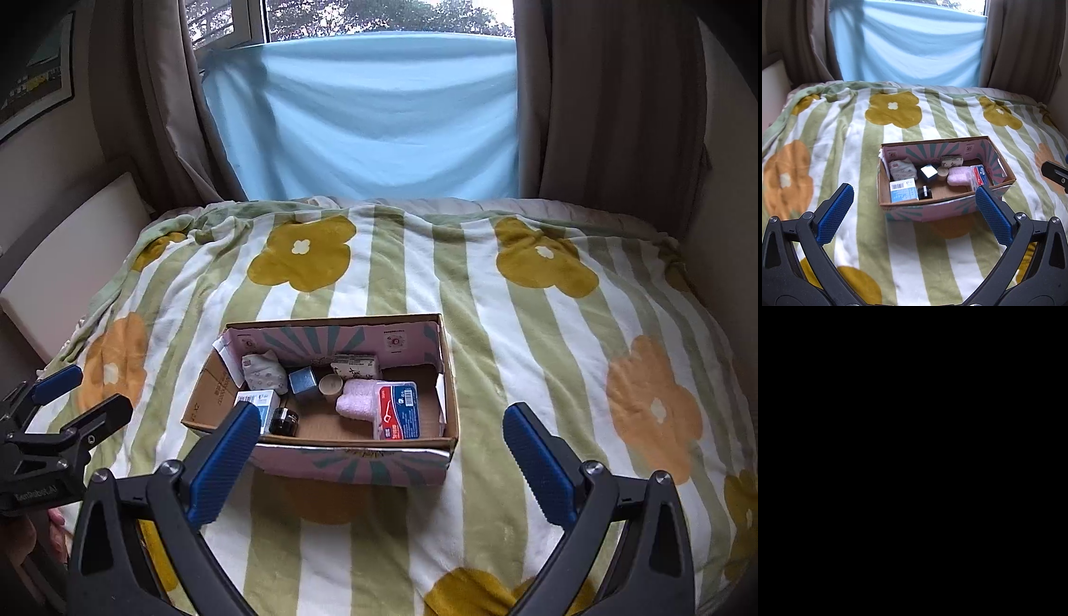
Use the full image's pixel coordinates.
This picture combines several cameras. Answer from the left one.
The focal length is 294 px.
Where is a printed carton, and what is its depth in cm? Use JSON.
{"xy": [356, 366], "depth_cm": 35.6}
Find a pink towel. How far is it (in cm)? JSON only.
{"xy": [356, 399], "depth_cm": 33.4}
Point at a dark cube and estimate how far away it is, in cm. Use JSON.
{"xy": [302, 380], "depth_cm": 36.1}
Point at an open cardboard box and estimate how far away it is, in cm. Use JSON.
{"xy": [429, 341], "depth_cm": 35.6}
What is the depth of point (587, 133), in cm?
51.3
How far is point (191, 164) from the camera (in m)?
0.685
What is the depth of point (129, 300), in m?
0.447
